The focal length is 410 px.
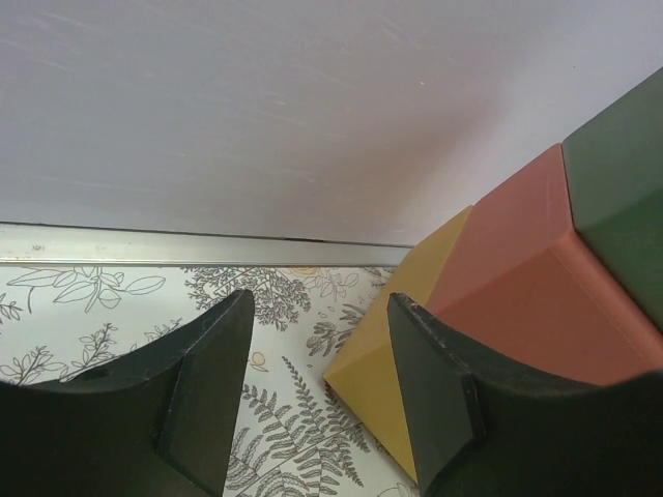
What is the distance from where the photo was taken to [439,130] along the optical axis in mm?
285

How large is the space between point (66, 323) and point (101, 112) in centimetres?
8.8

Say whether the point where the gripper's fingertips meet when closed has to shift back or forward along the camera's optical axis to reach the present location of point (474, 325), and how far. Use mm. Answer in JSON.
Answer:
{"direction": "forward", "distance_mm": 22}

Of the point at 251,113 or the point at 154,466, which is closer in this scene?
the point at 154,466

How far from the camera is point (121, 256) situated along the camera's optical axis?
0.217 m

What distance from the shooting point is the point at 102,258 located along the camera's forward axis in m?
0.209

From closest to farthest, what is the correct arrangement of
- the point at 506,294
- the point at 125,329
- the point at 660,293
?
the point at 660,293
the point at 506,294
the point at 125,329

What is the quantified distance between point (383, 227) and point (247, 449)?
231 mm

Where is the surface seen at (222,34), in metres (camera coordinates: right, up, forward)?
(-0.041, 0.088, 0.162)

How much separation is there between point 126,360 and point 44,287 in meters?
0.115

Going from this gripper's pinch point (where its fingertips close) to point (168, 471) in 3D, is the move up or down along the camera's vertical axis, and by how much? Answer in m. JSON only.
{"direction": "down", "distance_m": 0.021}

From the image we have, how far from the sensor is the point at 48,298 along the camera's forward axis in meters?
0.167

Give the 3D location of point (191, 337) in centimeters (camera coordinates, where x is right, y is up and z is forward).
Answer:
(-3.2, -2.0, 9.8)

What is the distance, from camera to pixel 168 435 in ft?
0.232

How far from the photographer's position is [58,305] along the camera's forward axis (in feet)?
0.550

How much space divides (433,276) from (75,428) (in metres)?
0.201

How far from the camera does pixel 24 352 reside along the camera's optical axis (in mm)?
152

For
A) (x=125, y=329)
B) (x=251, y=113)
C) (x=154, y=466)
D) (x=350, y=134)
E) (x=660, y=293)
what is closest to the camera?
(x=154, y=466)

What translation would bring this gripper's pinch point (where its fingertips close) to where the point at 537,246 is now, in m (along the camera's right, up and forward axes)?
(0.083, 0.020, 0.005)

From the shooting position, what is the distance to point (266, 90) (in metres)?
0.193

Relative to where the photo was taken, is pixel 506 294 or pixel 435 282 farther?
pixel 435 282

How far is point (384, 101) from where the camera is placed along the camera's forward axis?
237 mm

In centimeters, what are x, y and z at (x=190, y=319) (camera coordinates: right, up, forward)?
(-6.7, -3.4, 20.3)

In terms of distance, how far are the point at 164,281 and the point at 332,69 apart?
0.443 feet

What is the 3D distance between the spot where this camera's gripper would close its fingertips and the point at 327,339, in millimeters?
111

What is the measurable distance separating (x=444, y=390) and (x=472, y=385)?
0.046 ft

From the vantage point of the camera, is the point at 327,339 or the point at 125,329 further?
the point at 327,339
